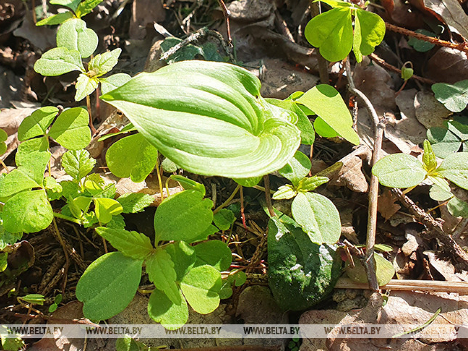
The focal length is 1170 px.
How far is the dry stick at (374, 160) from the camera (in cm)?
33.8
